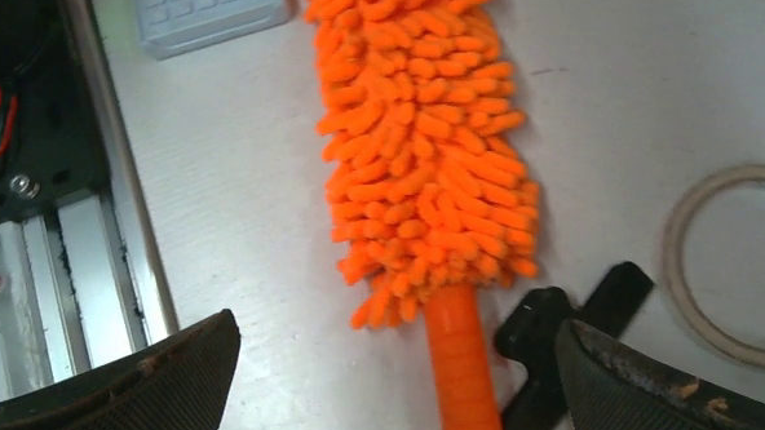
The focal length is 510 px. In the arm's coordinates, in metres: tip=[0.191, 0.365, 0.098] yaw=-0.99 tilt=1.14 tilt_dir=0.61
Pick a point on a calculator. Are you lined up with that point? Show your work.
Calculator: pixel (199, 0)
Going straight down, the gripper lands at: (409, 355)
Gap right in the picture ≈ -0.111 m
Gap up in the picture ≈ 0.179 m
Picture right, in the arm's axes = (cos(yaw), sin(yaw)) = (cos(-0.99), sin(-0.99)) = (0.549, -0.836)
Picture up, in the arm's axes = (-sin(yaw), cos(yaw)) = (0.836, 0.549)
Move = gap right × picture right + gap up × picture up = -0.111 × (0.549, -0.836) + 0.179 × (0.836, 0.549) = (0.089, 0.191) m
Goal = tip + move = (0.191, 0.365) + (0.089, 0.191) = (0.280, 0.556) m
Length of the move = √(0.089² + 0.191²) = 0.211 m
Lined up (within 0.02 m)? 0.211 ≥ 0.02, so no
